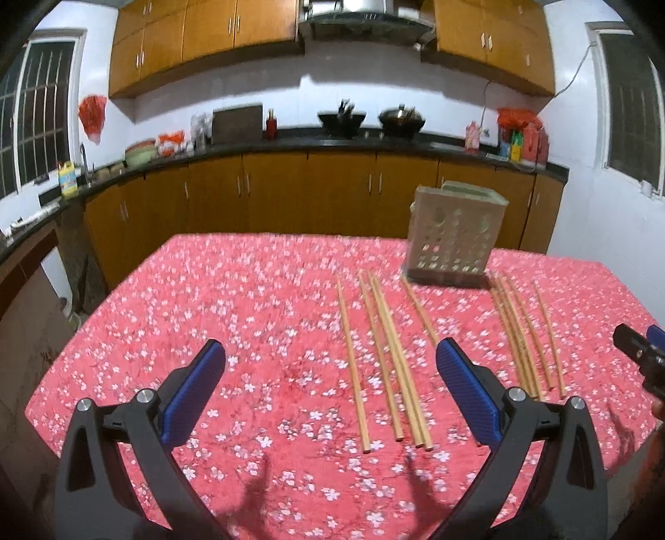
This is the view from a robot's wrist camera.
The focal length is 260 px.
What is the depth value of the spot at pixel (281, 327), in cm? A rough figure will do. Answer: That's 28 cm.
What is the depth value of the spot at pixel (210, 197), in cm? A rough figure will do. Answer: That's 138 cm.
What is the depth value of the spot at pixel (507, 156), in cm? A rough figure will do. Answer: That's 150 cm.
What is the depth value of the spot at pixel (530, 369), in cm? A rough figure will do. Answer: That's 21 cm.
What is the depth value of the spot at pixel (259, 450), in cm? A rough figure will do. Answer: That's 16 cm.
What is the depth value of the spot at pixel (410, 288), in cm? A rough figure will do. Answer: That's 34 cm.
